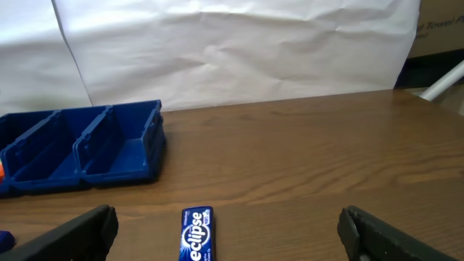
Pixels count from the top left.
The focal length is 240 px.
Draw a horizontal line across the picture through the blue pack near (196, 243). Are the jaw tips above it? yes
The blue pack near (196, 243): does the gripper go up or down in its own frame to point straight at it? down
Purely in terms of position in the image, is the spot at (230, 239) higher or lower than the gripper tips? lower
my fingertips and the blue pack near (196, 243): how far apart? 181 millimeters
